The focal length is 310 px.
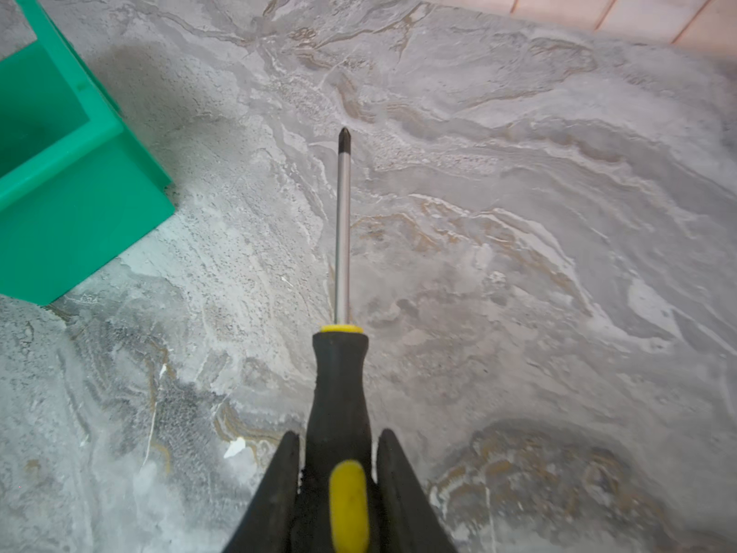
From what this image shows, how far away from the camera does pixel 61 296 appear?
194 mm

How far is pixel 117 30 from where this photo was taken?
283 millimetres

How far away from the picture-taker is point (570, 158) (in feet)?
0.77

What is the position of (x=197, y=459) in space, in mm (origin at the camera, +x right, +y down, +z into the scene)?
(-94, 94, 164)

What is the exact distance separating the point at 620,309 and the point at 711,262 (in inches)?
2.66

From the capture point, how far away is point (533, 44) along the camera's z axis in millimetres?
274

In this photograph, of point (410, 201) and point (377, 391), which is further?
point (410, 201)

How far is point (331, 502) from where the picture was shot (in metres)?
0.07

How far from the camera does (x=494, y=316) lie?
195 mm

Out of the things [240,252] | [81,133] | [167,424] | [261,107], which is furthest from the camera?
[261,107]

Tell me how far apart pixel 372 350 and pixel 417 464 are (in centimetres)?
6.0

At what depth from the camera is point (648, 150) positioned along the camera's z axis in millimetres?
236

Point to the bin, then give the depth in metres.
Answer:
[36, 191], 0.143 metres

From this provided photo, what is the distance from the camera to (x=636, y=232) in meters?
0.21

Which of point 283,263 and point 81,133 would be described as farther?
point 283,263

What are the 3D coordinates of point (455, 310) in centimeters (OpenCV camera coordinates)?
(5.2, 2.0, 19.5)

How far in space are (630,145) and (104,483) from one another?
39.3cm

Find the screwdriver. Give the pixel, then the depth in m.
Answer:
[340, 383], 0.092 m

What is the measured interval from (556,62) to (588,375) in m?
0.23
